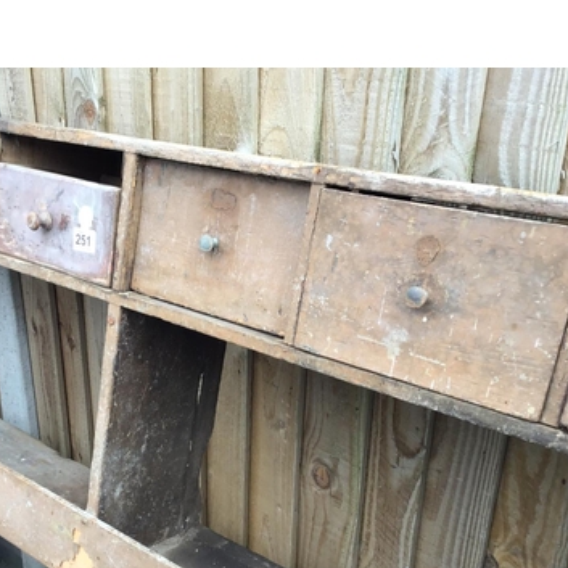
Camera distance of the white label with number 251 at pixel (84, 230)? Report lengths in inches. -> 63.6 inches.
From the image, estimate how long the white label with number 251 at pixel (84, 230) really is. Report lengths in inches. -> 2.4 inches.
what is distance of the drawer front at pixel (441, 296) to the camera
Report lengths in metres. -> 1.300 metres.
